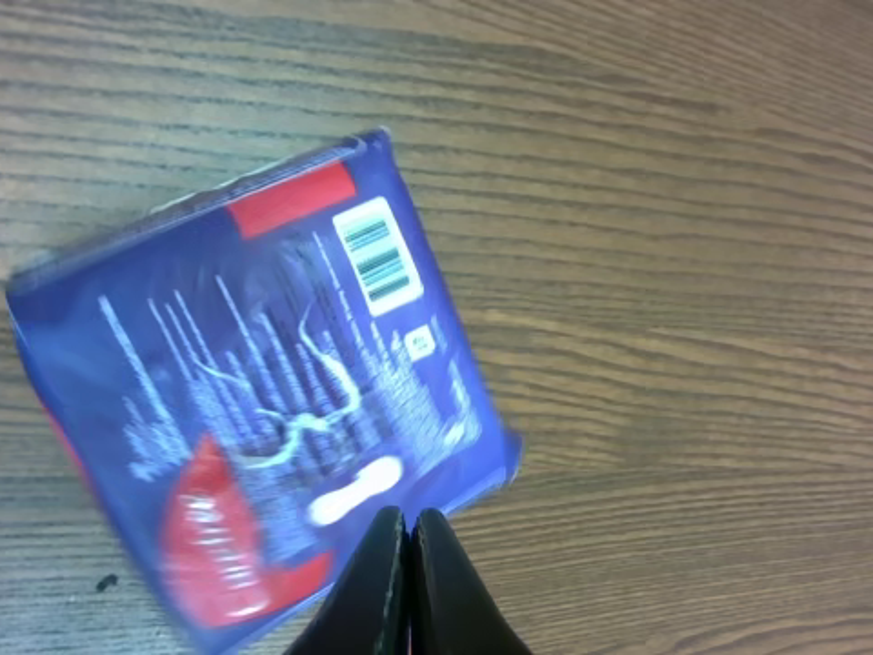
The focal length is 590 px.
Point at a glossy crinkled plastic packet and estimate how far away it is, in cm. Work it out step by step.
Pixel: (250, 357)
Edge pixels: (85, 479), (455, 312)
Span in pixels = √((455 - 85)² + (479 - 312)²) = 406 px
Real span ≈ 12.0 cm
Distance from the camera = focal length × real span / span in pixels = 590 × 12.0 / 406 = 17.4 cm
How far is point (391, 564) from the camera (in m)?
0.074
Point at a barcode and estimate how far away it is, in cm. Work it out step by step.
Pixel: (370, 237)
Edge pixels: (357, 205), (399, 304)
Span in pixels = √((399 - 357)² + (304 - 205)²) = 108 px
Real span ≈ 3.3 cm
Distance from the camera = focal length × real span / span in pixels = 590 × 3.3 / 108 = 18.0 cm
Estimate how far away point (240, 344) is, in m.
0.167
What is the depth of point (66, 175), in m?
0.197
